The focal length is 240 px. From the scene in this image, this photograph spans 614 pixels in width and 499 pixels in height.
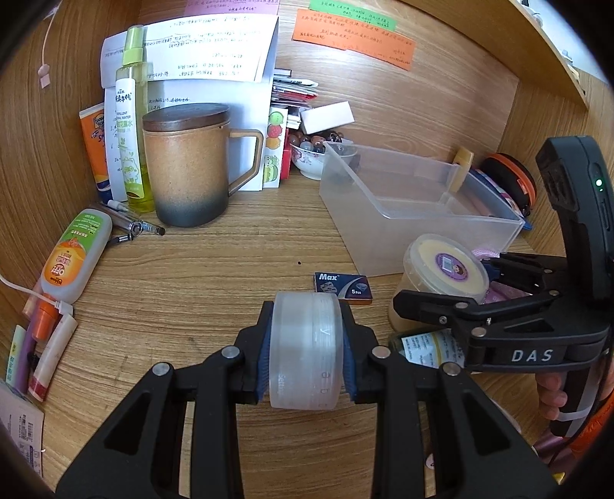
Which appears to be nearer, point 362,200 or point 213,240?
point 362,200

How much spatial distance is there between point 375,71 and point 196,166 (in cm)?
33.1

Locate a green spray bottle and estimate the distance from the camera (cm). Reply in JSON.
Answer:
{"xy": [132, 115], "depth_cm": 15.5}

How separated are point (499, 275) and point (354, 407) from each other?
148mm

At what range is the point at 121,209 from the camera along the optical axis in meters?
0.216

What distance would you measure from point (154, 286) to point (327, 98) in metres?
0.358

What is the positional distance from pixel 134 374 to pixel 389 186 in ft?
1.205

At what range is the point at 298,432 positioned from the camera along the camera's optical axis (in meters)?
0.106

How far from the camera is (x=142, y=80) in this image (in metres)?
0.143

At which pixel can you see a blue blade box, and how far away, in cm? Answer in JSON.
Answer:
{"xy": [342, 288], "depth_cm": 18.6}

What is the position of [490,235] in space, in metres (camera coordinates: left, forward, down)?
(-0.215, 0.216, -0.015)

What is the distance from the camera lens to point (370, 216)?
0.577ft

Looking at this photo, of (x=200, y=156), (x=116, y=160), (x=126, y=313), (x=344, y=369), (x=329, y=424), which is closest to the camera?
(x=344, y=369)

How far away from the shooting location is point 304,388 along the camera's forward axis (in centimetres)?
7.8

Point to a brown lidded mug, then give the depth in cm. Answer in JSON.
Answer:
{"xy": [192, 169], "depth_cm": 17.9}

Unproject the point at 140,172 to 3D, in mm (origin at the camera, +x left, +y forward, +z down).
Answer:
(177, 195, -80)

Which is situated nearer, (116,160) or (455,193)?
(116,160)

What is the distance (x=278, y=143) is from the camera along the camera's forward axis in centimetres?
26.6

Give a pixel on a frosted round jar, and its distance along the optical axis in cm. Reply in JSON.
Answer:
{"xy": [307, 349], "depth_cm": 8.2}

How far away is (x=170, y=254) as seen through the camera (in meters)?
0.191

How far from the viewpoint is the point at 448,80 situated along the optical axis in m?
0.306
